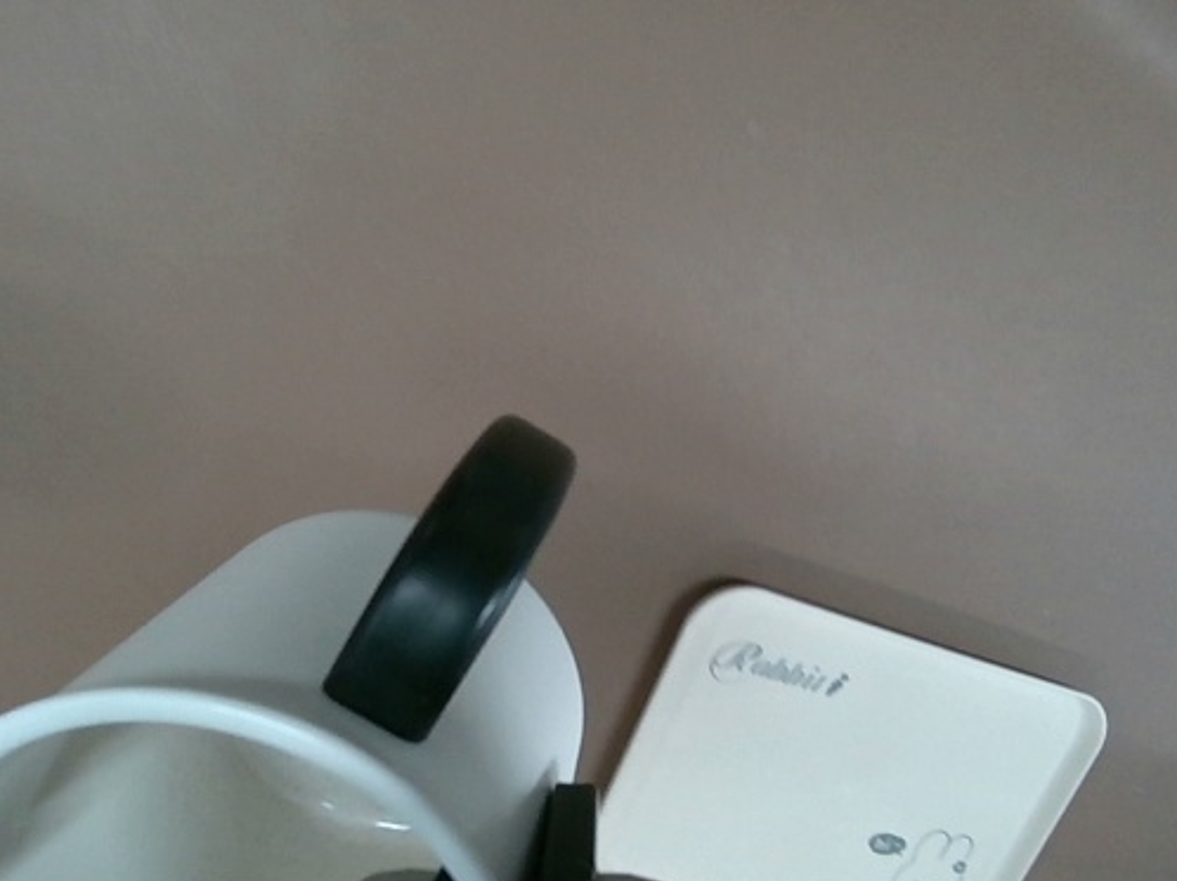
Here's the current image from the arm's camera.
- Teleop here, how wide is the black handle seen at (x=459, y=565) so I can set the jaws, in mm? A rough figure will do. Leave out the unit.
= 15
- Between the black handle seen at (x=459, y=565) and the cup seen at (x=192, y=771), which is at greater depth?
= cup
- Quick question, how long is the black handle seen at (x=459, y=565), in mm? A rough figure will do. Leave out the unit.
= 44
